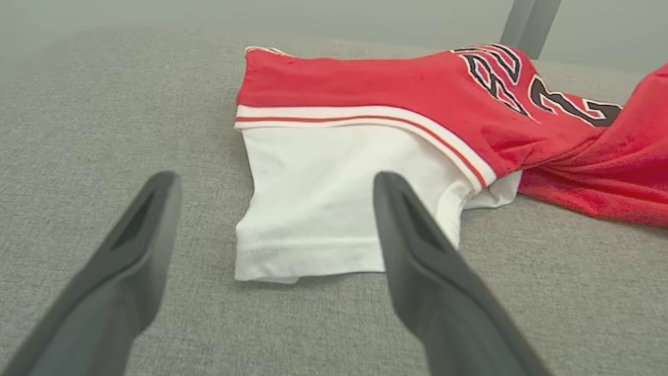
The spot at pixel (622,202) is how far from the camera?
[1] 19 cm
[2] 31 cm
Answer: [2]
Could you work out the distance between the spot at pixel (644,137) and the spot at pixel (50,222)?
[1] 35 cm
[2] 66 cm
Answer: [1]
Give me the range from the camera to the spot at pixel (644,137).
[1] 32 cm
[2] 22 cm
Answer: [1]
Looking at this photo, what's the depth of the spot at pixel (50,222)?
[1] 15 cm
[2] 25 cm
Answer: [2]
